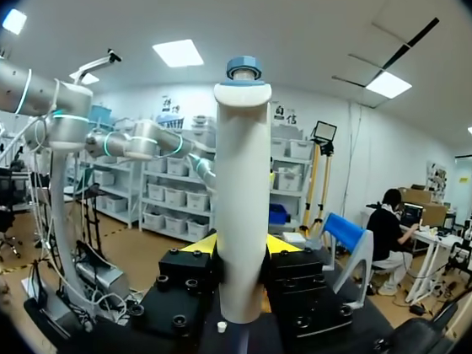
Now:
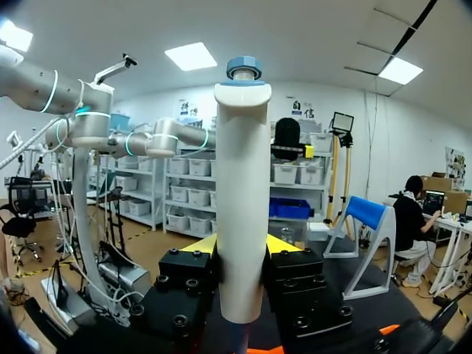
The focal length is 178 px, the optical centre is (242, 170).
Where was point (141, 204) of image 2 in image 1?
[117, 200]
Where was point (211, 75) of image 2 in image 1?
[197, 73]
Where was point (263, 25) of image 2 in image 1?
[255, 28]
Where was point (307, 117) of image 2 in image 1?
[289, 123]
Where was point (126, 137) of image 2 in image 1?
[104, 137]
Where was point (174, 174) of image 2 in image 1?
[151, 172]
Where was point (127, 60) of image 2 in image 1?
[112, 55]
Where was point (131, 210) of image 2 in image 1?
[108, 206]
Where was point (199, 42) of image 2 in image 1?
[188, 39]
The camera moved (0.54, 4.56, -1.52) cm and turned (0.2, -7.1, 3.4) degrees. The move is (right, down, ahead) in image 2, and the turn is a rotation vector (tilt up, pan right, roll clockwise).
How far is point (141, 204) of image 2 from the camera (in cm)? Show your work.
In image 1: (117, 200)
Lens distortion: too large to triangulate
Depth by eye ≈ 281.5 cm
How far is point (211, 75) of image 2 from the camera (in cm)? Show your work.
In image 1: (197, 73)
Lens distortion: too large to triangulate
Depth by eye ≈ 268.6 cm
